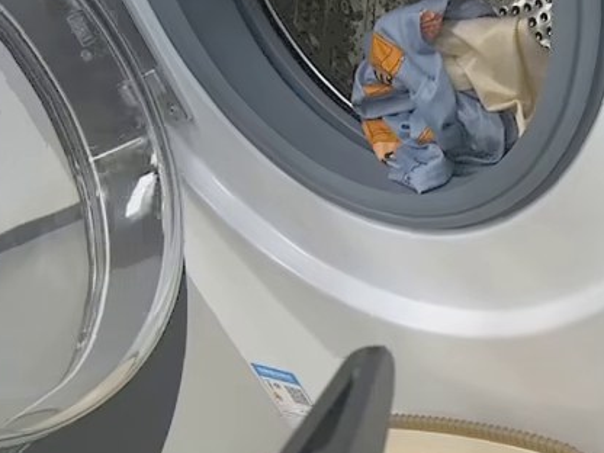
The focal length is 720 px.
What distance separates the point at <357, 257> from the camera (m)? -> The camera is 0.518 meters from the point at <357, 257>.
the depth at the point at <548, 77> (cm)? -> Around 32.8 centimeters.
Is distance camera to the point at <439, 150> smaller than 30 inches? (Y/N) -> Y
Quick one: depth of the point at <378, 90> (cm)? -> Maybe 48.8 centimeters.
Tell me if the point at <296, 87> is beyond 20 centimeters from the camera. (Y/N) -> Y
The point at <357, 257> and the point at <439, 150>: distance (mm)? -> Close to 103 millimeters.
